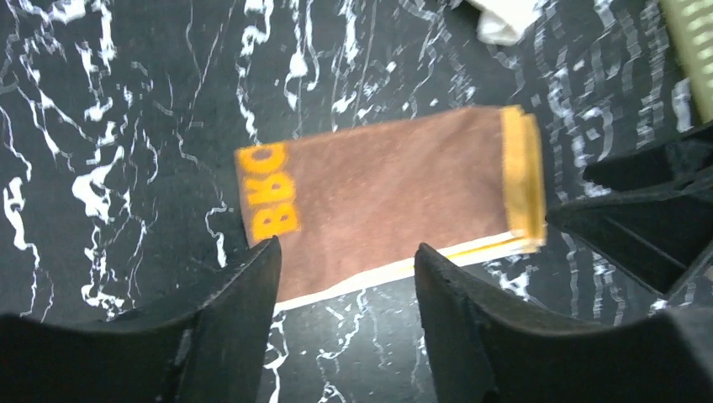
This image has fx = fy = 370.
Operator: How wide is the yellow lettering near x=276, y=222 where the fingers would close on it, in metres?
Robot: Approximately 0.021 metres.
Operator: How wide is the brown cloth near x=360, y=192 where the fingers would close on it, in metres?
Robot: Approximately 0.112 metres.
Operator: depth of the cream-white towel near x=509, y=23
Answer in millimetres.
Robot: 304 millimetres from the camera.
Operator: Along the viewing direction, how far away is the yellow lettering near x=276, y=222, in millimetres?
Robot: Roughly 278 millimetres from the viewpoint.
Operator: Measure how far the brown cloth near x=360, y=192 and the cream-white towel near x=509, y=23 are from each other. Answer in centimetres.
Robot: approx 19.2 centimetres
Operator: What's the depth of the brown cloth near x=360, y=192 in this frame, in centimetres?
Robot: Around 29.6 centimetres.
